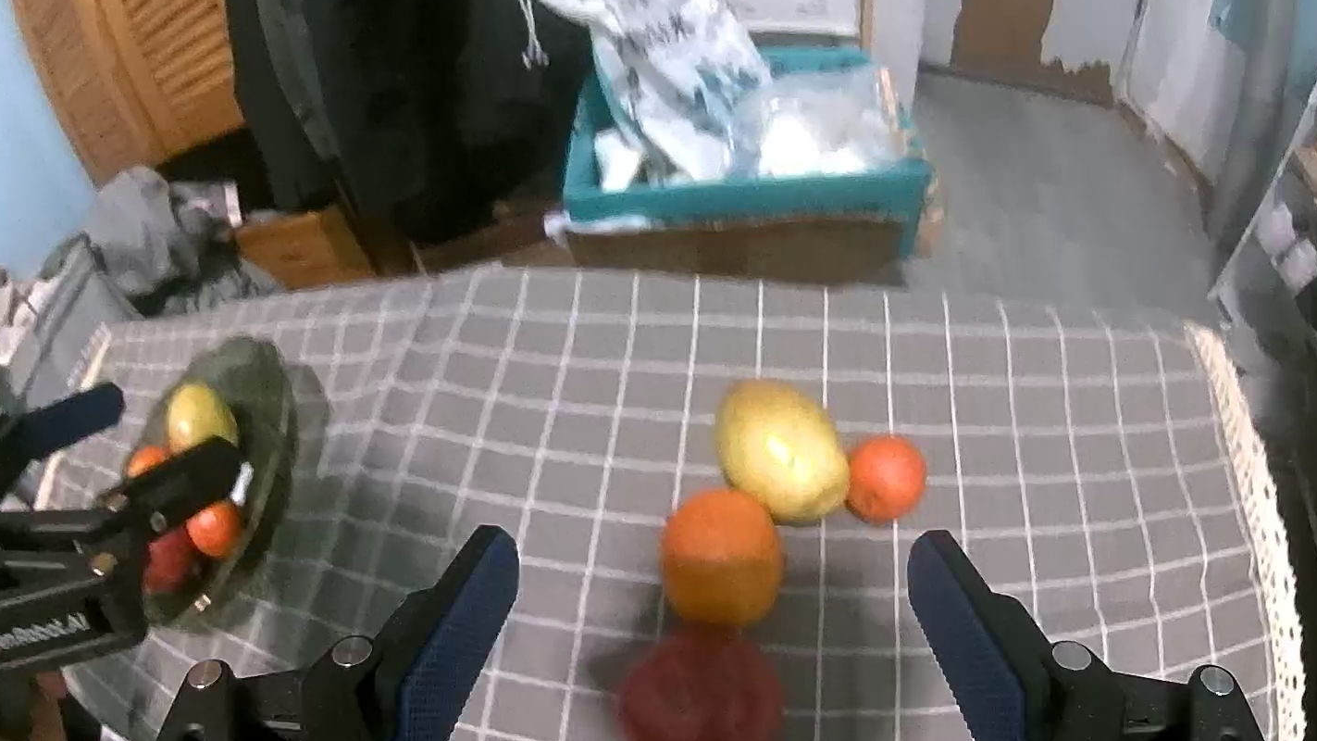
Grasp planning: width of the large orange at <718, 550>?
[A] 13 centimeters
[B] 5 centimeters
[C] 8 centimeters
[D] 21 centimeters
[B]
